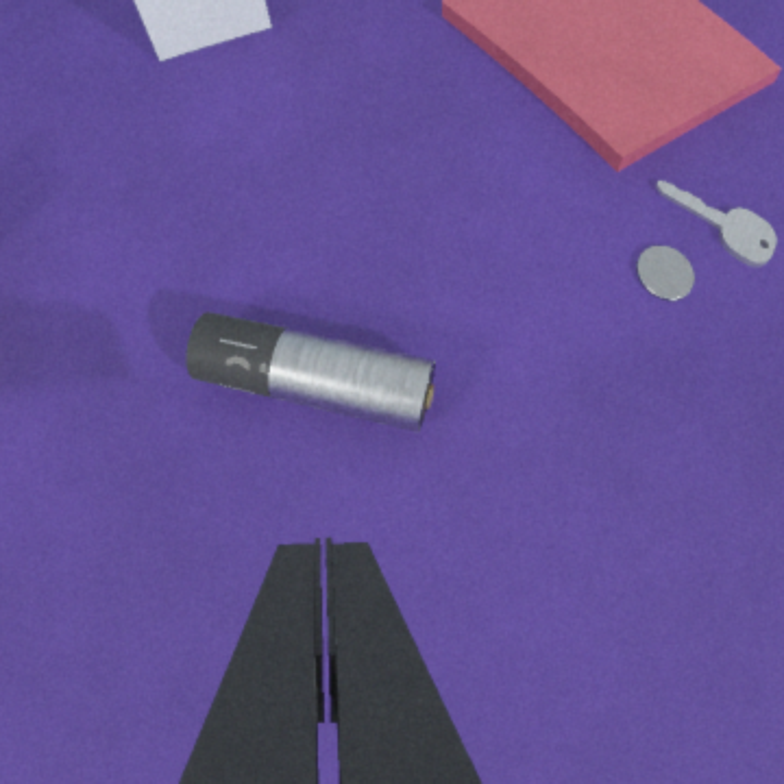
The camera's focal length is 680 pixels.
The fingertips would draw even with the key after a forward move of 11.7 cm.
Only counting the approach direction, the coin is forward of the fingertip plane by 10.9 cm.
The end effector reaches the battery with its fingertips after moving 0.2 cm to the left, 0.3 cm up and 8.1 cm forward.
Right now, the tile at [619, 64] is 22.9 cm from the gripper tips.
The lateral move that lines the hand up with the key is 14.6 cm to the right.
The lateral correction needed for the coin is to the right.
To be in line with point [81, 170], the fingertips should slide 9.5 cm to the left.
